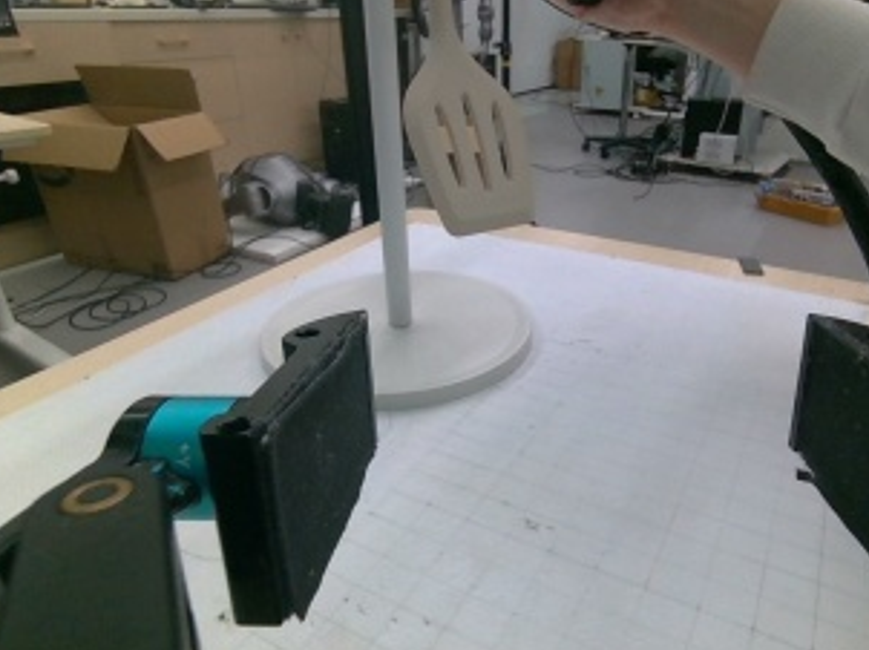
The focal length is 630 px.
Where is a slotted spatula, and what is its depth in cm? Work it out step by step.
Location: (461, 113)
Edge pixels: (429, 21), (497, 225)
Apparent size = √((497 - 429)² + (225 - 21)²) = 215 px
Real size ≈ 11.5 cm
Depth = focal length × real size / apparent size = 630 × 11.5 / 215 = 33.7 cm
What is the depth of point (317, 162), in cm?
340.8
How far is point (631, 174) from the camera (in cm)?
365.3
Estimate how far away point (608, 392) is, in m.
0.432
